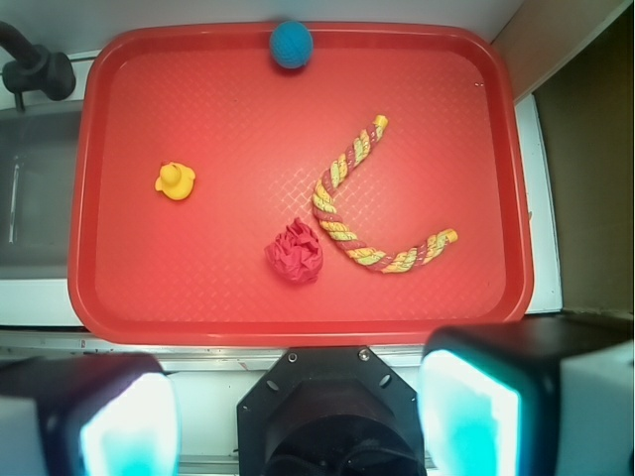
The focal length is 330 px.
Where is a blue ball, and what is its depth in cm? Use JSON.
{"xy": [291, 43], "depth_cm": 30.2}
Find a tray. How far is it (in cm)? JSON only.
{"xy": [198, 297], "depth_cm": 29.7}
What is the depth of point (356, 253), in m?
0.295
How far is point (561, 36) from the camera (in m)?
0.249
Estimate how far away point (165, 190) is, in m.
0.298
